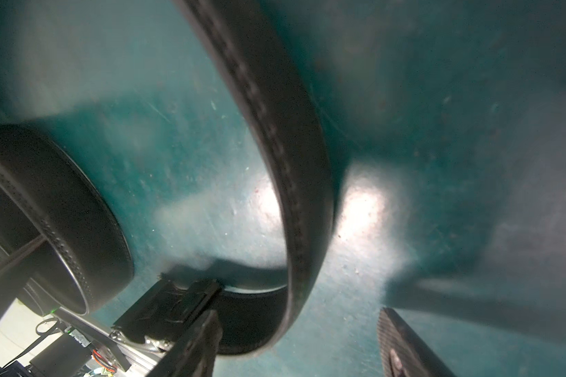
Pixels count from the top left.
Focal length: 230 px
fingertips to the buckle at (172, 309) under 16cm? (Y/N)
Y
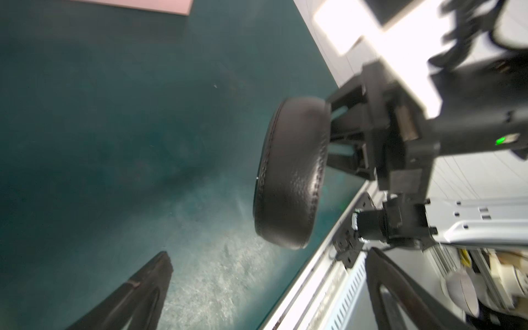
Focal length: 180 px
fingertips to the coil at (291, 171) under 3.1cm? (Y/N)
N
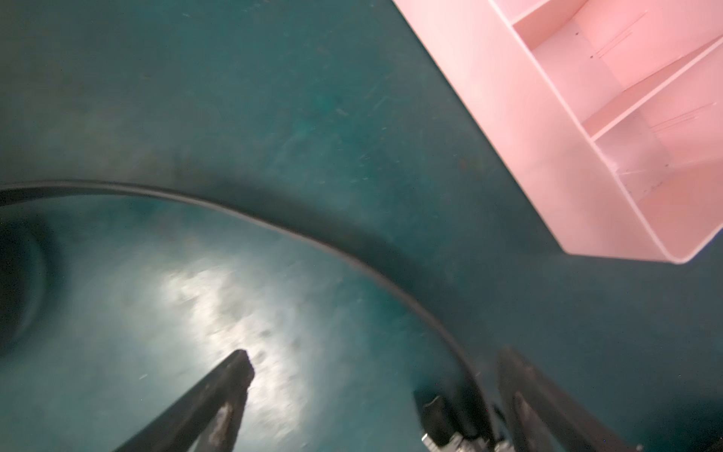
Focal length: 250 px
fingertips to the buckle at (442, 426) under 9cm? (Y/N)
N
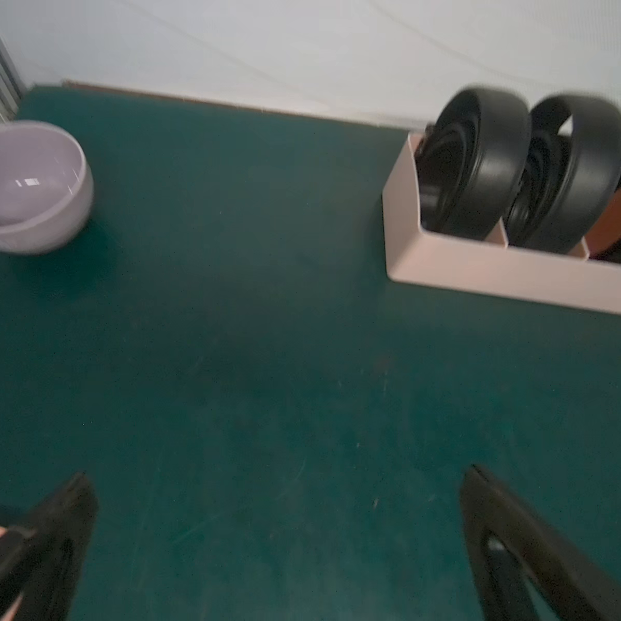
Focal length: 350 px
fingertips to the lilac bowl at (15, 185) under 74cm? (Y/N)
Y
